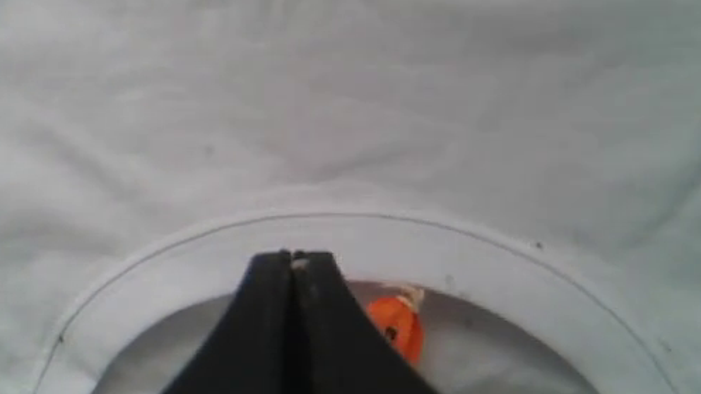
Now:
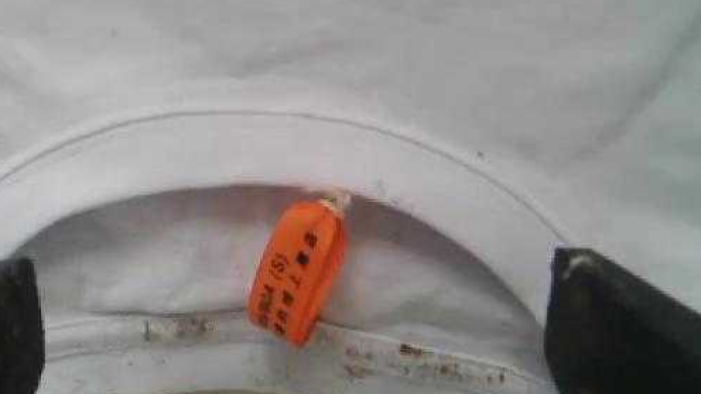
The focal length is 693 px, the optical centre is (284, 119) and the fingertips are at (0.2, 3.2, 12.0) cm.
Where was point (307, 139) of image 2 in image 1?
[381, 239]
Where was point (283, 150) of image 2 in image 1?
[361, 250]
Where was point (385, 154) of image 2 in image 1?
[452, 249]
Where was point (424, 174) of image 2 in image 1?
[489, 268]
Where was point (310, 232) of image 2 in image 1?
[390, 326]
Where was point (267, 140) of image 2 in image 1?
[346, 240]
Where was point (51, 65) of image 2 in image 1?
[156, 178]
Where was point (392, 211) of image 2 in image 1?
[462, 302]
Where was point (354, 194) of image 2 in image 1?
[426, 289]
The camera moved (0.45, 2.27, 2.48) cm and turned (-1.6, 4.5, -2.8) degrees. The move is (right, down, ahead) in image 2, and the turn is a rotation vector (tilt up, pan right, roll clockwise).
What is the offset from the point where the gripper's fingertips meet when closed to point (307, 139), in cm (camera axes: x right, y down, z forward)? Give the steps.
In image 1: (381, 239)
Lens distortion: small
With the camera's turn undone = (381, 239) rotated by (1.6, -4.5, 2.8) degrees = (320, 222)
Shift in y = 222 - 139 = 83 px
Pixels from centre = 222 - 119 = 103 px
Depth = (focal length * move down - pixels from centre * move ahead) / shift = (693 * 2.27 - 103 * 2.48) / 83 = (1573.11 - 255.44) / 83 = 1317.67 / 83 = 15.9 cm
Right of the camera = (x - centre x) * depth / focal length = (307 - 284) * 15.9 / 693 = 0.5 cm
Down from the camera = (y - centre y) * depth / focal length = (139 - 119) * 15.9 / 693 = 0.5 cm
From the fingertips = (right, down, depth) - fingertips = (0.5, 0.5, 15.9) - (0.2, 3.2, 12.0) = (0.3, -2.7, 3.9) cm
Between the fingers? no
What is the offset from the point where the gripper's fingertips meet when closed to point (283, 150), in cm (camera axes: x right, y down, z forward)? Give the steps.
In image 1: (361, 250)
Lens distortion: small
With the camera's turn undone = (361, 250) rotated by (1.6, -4.5, 2.8) degrees = (300, 232)
Shift in y = 232 - 150 = 82 px
Pixels from centre = 232 - 119 = 113 px
Depth = (focal length * move down - pixels from centre * move ahead) / shift = (693 * 2.27 - 113 * 2.48) / 82 = (1573.11 - 280.24) / 82 = 1292.87 / 82 = 15.8 cm
Right of the camera = (x - centre x) * depth / focal length = (283 - 284) * 15.8 / 693 = 0.0 cm
Down from the camera = (y - centre y) * depth / focal length = (150 - 119) * 15.8 / 693 = 0.7 cm
From the fingertips = (right, down, depth) - fingertips = (0.0, 0.7, 15.8) - (0.2, 3.2, 12.0) = (-0.2, -2.5, 3.8) cm
Between the fingers? no
